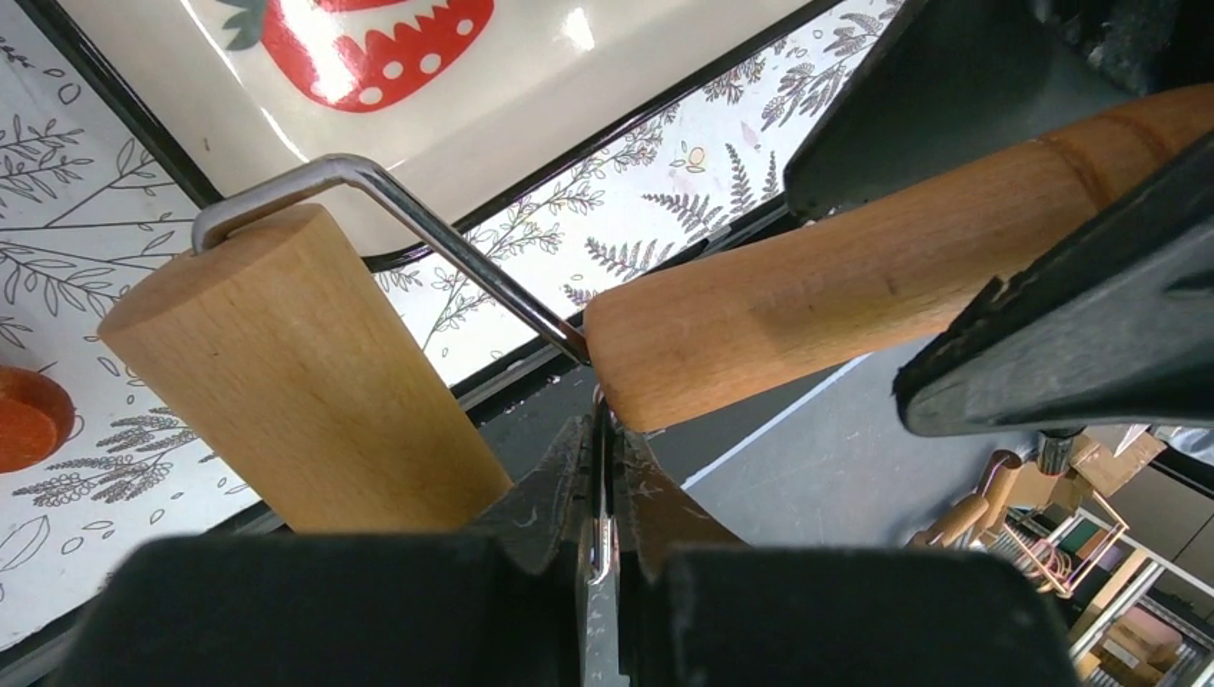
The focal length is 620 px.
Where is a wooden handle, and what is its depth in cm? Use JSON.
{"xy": [259, 332], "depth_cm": 9.3}
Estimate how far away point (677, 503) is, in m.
0.09
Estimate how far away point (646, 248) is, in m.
0.25
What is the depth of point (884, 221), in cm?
10.4
